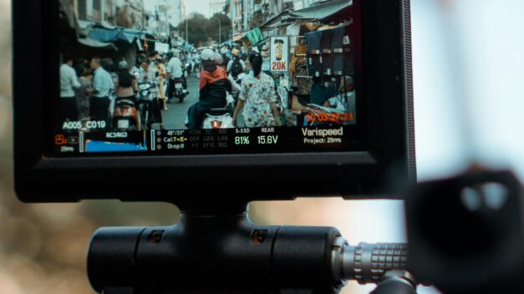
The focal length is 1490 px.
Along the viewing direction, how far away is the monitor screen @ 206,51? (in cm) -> 69.9 cm
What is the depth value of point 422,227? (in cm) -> 48.5 cm
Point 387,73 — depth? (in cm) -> 66.1 cm
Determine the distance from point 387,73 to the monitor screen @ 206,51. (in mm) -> 89 mm
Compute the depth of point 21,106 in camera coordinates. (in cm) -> 72.7 cm
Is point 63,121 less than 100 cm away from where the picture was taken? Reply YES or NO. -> YES
